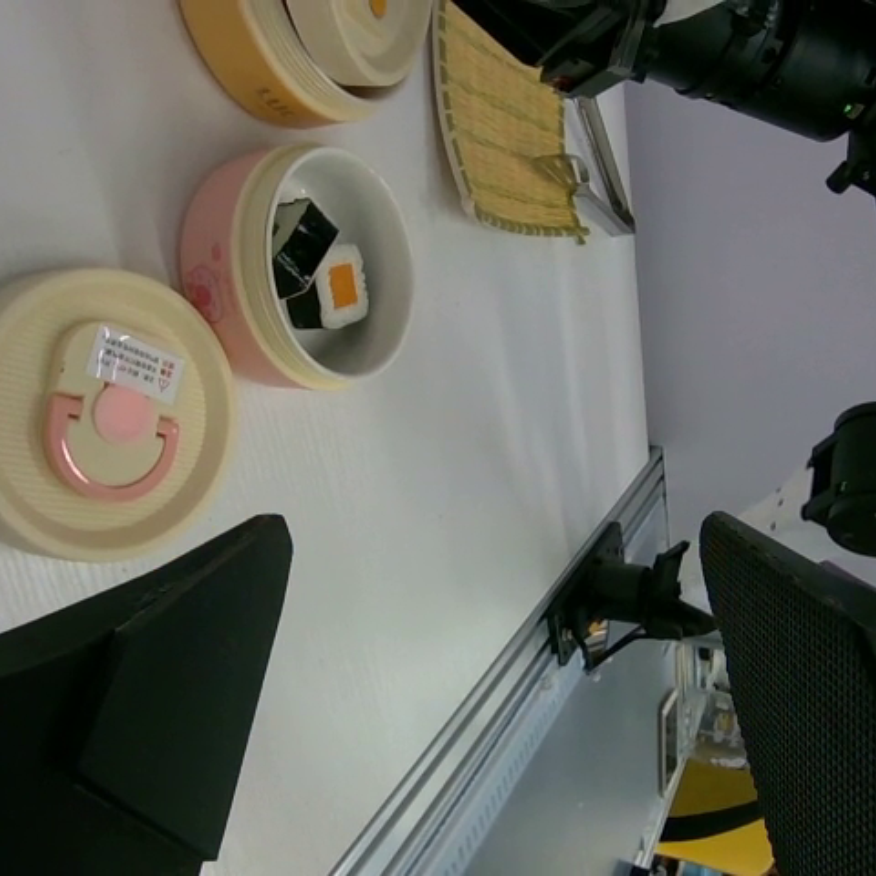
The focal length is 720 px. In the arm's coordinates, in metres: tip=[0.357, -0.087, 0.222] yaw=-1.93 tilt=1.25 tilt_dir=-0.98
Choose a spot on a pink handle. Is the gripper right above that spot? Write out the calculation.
Pink handle: at (66, 409)
Where the gripper would land: (14, 497)
Offset right in the picture ~ 0.016 m
Offset up in the picture ~ 0.031 m
Picture right, in the arm's axes = (cos(yaw), sin(yaw)) = (cos(-1.93), sin(-1.93)) = (-0.352, -0.936)
Picture up, in the arm's axes = (-sin(yaw), cos(yaw)) = (0.936, -0.352)
Move = offset right * picture right + offset up * picture up = 0.016 * (-0.352, -0.936) + 0.031 * (0.936, -0.352) = (0.023, -0.026) m
Goal = tip + move = (0.357, -0.087) + (0.023, -0.026) = (0.380, -0.113) m
Length of the move = sqrt(0.023**2 + (-0.026)**2) = 0.035 m
Lined up (within 0.02 m)? 0.035 >= 0.02, so no
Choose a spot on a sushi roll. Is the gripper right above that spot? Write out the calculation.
Sushi roll: at (305, 232)
Where the gripper would land: (14, 497)
Offset right in the picture ~ 0.098 m
Offset up in the picture ~ 0.111 m
Picture right, in the arm's axes = (cos(yaw), sin(yaw)) = (cos(-1.93), sin(-1.93)) = (-0.352, -0.936)
Picture up, in the arm's axes = (-sin(yaw), cos(yaw)) = (0.936, -0.352)
Move = offset right * picture right + offset up * picture up = 0.098 * (-0.352, -0.936) + 0.111 * (0.936, -0.352) = (0.069, -0.131) m
Goal = tip + move = (0.357, -0.087) + (0.069, -0.131) = (0.426, -0.218) m
Length of the move = sqrt(0.069**2 + (-0.131)**2) = 0.148 m
Lined up (within 0.02 m)? 0.148 >= 0.02, so no
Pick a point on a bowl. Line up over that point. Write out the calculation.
Bowl: at (225, 254)
Where the gripper would land: (14, 497)
Offset right in the picture ~ 0.069 m
Offset up in the picture ~ 0.098 m
Picture right, in the arm's axes = (cos(yaw), sin(yaw)) = (cos(-1.93), sin(-1.93)) = (-0.352, -0.936)
Picture up, in the arm's axes = (-sin(yaw), cos(yaw)) = (0.936, -0.352)
Move = offset right * picture right + offset up * picture up = 0.069 * (-0.352, -0.936) + 0.098 * (0.936, -0.352) = (0.067, -0.099) m
Goal = tip + move = (0.357, -0.087) + (0.067, -0.099) = (0.424, -0.186) m
Length of the move = sqrt(0.067**2 + (-0.099)**2) = 0.120 m
Lined up already (within 0.02 m)? 0.120 >= 0.02, so no
